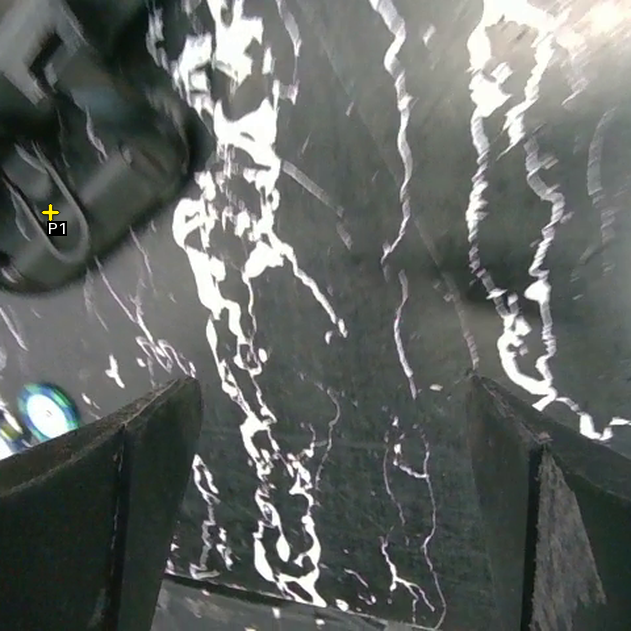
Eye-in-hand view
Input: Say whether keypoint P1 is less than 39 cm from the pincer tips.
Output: yes
